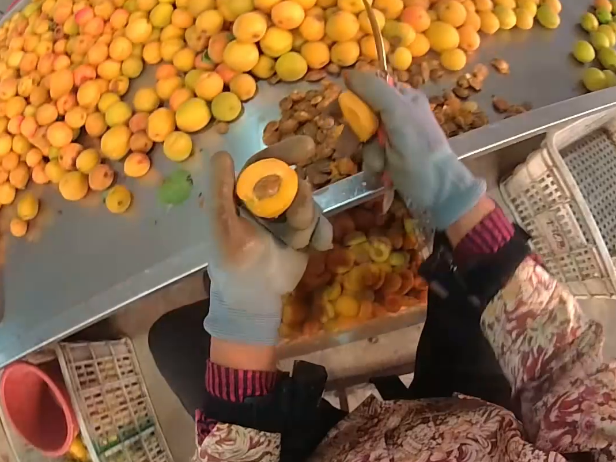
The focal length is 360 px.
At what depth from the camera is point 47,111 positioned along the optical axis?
44.6 cm

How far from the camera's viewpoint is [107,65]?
1.537 ft

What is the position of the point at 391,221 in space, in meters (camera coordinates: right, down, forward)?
(0.172, -0.022, 0.716)

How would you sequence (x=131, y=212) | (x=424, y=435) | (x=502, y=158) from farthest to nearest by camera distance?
(x=502, y=158)
(x=131, y=212)
(x=424, y=435)

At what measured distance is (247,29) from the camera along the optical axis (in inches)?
15.80

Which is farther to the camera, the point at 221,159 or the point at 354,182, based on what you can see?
the point at 354,182

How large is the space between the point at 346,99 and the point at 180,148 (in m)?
0.245

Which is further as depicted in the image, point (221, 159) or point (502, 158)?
point (502, 158)

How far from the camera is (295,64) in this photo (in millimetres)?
438

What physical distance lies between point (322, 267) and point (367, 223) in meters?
0.158

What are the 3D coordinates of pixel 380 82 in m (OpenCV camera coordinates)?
(0.056, -0.115, 0.254)

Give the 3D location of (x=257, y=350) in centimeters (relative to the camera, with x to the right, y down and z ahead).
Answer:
(-4.0, 9.6, 27.3)

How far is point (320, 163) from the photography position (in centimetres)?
42.0

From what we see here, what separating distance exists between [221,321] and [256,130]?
29.2cm

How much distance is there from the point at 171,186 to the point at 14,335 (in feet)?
2.004

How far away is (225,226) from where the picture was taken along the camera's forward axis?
9.91 inches

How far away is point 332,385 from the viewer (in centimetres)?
82.6

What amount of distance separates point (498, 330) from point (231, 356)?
0.216 m

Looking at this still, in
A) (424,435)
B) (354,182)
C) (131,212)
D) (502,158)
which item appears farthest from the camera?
(502,158)

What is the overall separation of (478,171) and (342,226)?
361mm

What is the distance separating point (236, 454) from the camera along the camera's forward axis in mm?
245

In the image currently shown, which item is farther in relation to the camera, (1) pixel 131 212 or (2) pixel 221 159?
(1) pixel 131 212

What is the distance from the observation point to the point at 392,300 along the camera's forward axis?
627 millimetres
